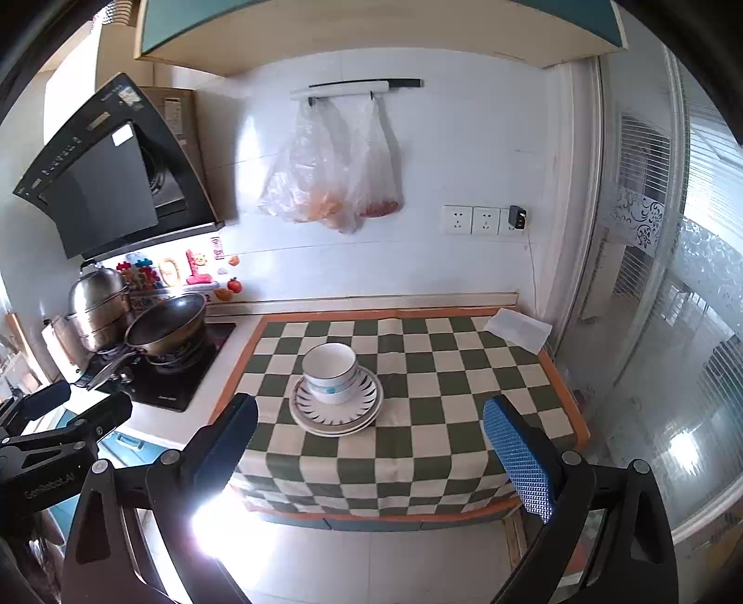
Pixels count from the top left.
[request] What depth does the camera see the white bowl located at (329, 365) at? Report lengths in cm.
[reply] Roughly 59.2 centimetres
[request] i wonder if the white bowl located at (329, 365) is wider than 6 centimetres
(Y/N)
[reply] Y
